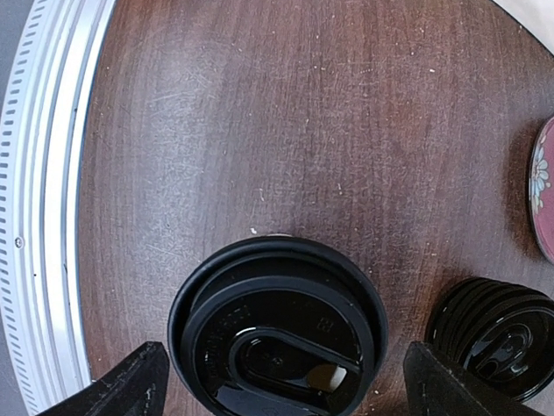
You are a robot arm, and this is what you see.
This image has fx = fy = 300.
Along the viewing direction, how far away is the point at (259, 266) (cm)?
I'd say 9.8 cm.
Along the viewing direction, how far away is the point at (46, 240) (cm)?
I'd say 21.7 cm.
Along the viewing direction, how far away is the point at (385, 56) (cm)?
I'd say 20.6 cm.
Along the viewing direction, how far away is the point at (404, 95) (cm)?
I'd say 20.7 cm.
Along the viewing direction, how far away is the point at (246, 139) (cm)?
I'd say 21.1 cm.
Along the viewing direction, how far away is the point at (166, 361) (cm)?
I'd say 10.1 cm.
